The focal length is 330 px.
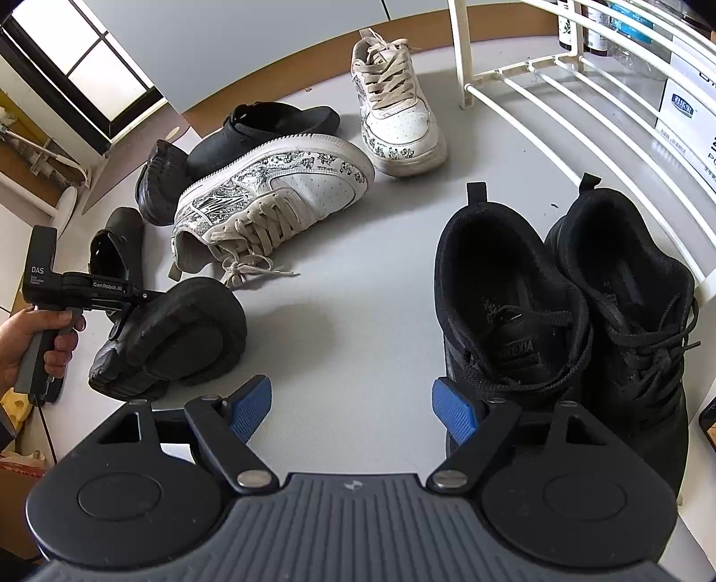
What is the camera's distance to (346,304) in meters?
0.35

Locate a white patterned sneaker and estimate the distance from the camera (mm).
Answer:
[278,192], 343 mm

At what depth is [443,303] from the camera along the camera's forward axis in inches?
8.51

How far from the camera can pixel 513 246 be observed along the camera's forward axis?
225 mm

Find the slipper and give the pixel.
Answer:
(188, 331)

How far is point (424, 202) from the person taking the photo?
1.194 ft

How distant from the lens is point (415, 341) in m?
0.31

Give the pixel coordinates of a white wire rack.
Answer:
(581, 103)

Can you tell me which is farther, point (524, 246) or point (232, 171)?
point (232, 171)

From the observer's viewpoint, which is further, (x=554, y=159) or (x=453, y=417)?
(x=554, y=159)

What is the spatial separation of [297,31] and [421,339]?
582 mm

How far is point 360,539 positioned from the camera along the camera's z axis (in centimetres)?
4.0

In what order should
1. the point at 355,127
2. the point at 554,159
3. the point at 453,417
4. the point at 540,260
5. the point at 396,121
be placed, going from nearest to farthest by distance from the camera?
the point at 453,417
the point at 540,260
the point at 554,159
the point at 396,121
the point at 355,127

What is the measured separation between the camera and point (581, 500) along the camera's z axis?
4.1cm

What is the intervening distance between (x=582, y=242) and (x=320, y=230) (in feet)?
0.95

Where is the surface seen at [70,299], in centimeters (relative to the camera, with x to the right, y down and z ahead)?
(-27.6, -0.6, 23.6)

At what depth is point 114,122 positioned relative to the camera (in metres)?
0.94

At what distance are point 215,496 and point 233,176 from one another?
1.248 feet

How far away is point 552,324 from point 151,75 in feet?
2.52

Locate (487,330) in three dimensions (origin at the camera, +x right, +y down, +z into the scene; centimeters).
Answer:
(8.8, 1.7, 20.9)
